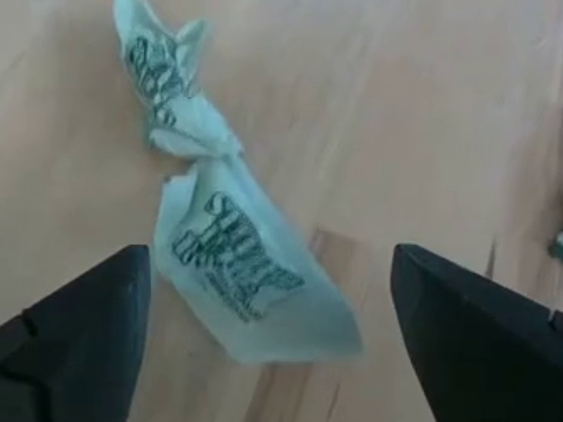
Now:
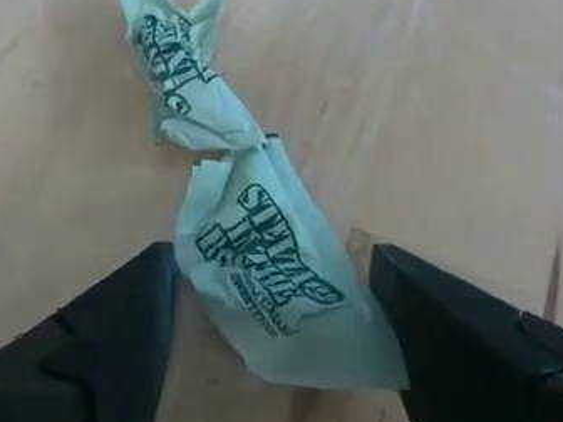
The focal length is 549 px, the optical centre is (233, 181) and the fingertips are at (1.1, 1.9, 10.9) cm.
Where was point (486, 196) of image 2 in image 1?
[433, 201]
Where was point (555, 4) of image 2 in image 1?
[499, 34]
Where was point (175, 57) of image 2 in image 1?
[163, 75]
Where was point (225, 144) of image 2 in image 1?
[205, 152]
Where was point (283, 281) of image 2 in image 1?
[251, 274]
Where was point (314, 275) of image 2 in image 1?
[277, 266]
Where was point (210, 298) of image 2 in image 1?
[189, 295]
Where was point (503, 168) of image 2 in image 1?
[448, 177]
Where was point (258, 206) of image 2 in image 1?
[223, 211]
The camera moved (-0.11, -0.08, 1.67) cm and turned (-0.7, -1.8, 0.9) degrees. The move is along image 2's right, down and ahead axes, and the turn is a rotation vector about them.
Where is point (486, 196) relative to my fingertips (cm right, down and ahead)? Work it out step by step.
Same point in image 1: (433, 201)
Lens distortion: small
Corrected for the turn = (433, 201) rotated by (0.7, 1.8, -0.9) degrees = (453, 191)
Parallax in x = 453 - 486 = -33 px
Pixels from centre = 453 - 233 = 220 px
Depth = (focal length · move right - pixels from centre · move ahead) / parallax = (549 · (-0.11) - 220 · 1.67) / (-33) = (-60.39 - 367.4) / (-33) = -427.79 / (-33) = 13.0 cm
Right of the camera = (x - centre x) · depth / focal length = (486 - 233) · 13.0 / 549 = 6.0 cm
Down from the camera = (y - centre y) · depth / focal length = (196 - 181) · 13.0 / 549 = 0.4 cm
From the fingertips = (right, down, depth) - fingertips = (6.0, 0.4, 13.0) - (1.1, 1.9, 10.9) = (4.9, -1.5, 2.1) cm
Between the fingers? no
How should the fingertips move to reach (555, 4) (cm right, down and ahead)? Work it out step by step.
Same point in image 1: (499, 34)
Lens distortion: small
Corrected for the turn = (499, 34) rotated by (0.7, 1.8, -0.9) degrees = (519, 20)
Parallax in x = 519 - 555 = -36 px
Pixels from centre = 519 - 233 = 286 px
Depth = (focal length · move right - pixels from centre · move ahead) / parallax = (549 · (-0.11) - 286 · 1.67) / (-36) = (-60.39 - 477.62) / (-36) = -538.01 / (-36) = 14.9 cm
Right of the camera ≈ 8.9 cm
Down from the camera ≈ -4.9 cm
From the fingertips = (right, down, depth) - fingertips = (8.9, -4.9, 14.9) - (1.1, 1.9, 10.9) = (7.8, -6.8, 4.0) cm
Between the fingers? no
